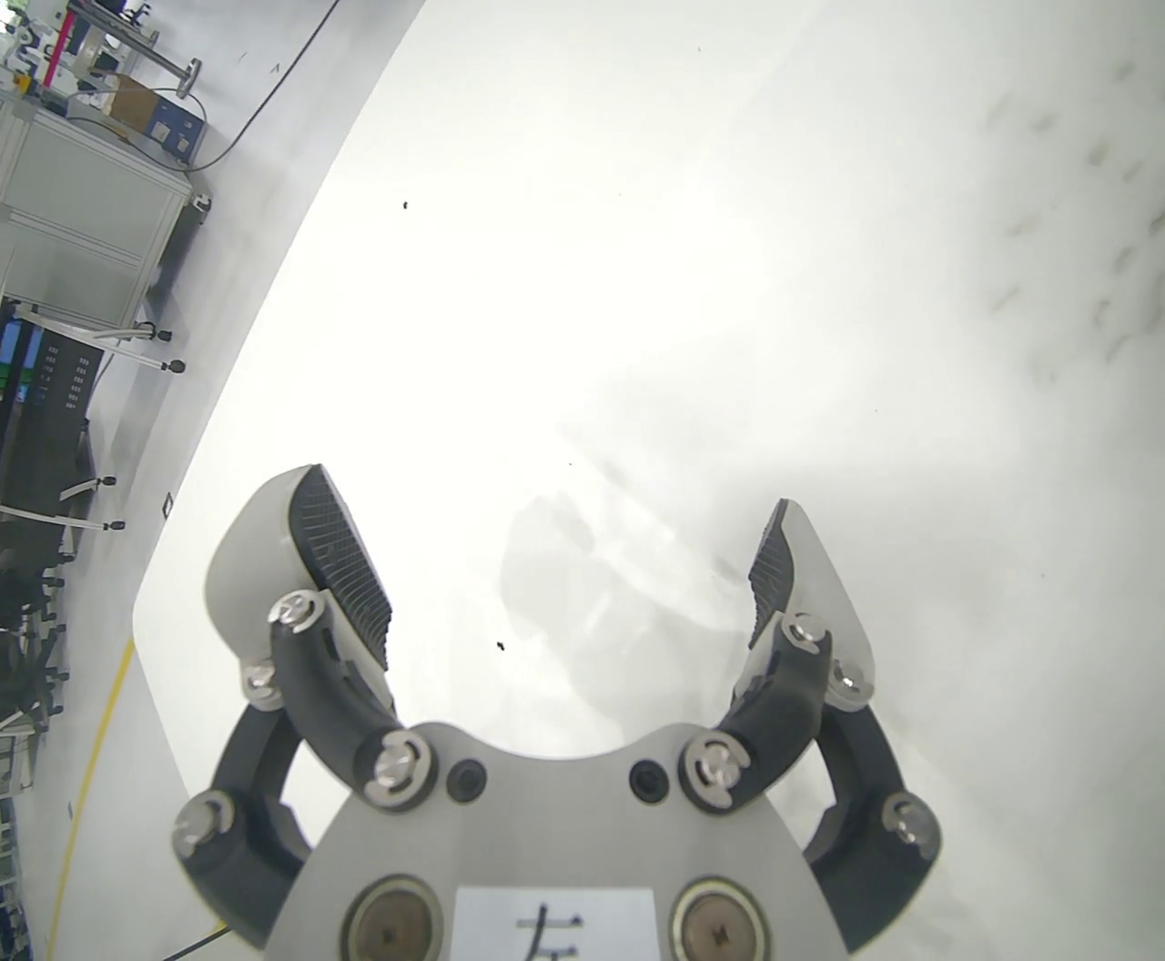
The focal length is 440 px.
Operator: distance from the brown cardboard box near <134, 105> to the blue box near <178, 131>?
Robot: Around 265mm.
